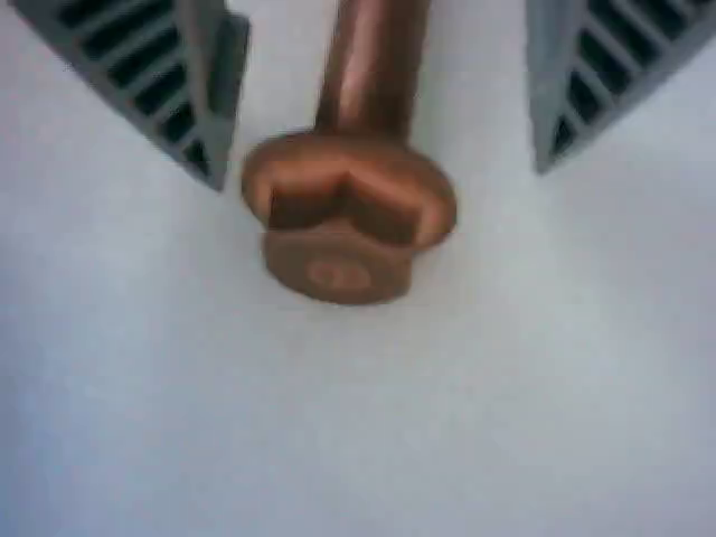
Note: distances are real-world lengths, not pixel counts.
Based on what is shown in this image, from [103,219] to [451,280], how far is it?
0.097 metres

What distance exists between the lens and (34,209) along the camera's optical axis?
0.431 ft

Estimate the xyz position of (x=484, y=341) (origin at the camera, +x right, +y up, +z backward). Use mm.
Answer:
(40, -23, -157)

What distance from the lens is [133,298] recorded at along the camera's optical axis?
0.468ft

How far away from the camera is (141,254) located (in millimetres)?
138

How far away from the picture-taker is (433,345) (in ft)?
0.512

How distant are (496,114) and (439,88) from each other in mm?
17

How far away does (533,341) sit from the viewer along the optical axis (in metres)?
0.158

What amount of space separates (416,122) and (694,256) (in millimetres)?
94

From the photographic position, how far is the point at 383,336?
153 mm

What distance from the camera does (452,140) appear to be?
13.4 cm

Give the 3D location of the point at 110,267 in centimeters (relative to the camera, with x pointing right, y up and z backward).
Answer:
(-6.8, 0.0, -13.9)

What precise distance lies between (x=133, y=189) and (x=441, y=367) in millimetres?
103

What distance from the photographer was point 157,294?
0.143m

